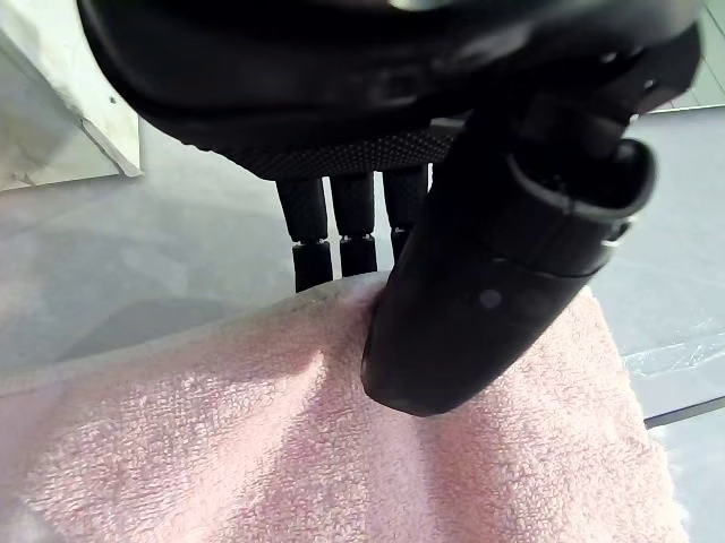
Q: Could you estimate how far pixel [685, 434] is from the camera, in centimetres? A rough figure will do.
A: Pixel [685, 434] sits about 22 cm away.
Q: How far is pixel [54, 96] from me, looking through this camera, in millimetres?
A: It's roughly 149 mm from the lens.
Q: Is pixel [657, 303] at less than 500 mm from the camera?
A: Yes
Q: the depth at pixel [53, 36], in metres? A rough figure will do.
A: 0.14 m.
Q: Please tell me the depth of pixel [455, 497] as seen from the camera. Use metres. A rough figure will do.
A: Estimated at 0.10 m.
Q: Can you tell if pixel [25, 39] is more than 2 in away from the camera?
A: Yes
